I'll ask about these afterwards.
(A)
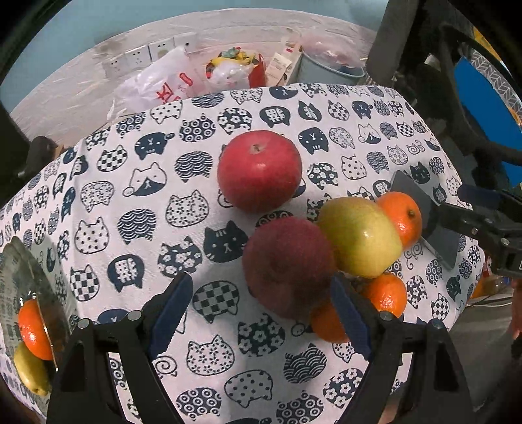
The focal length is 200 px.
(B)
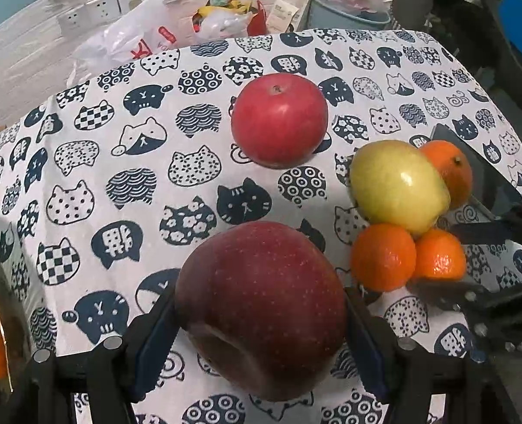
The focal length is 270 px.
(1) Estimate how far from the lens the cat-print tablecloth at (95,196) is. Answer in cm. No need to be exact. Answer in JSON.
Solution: {"value_cm": 17}
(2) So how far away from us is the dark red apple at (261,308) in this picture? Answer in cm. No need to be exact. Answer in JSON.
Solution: {"value_cm": 7}
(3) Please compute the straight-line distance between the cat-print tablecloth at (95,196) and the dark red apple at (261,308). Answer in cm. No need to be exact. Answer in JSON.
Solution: {"value_cm": 16}
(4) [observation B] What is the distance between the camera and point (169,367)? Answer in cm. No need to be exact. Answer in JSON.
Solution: {"value_cm": 14}
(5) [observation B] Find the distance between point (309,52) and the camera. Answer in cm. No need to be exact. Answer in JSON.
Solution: {"value_cm": 26}
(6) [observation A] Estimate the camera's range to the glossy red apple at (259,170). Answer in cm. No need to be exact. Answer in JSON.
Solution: {"value_cm": 14}
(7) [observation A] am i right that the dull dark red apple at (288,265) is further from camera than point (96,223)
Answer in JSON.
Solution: {"value": false}
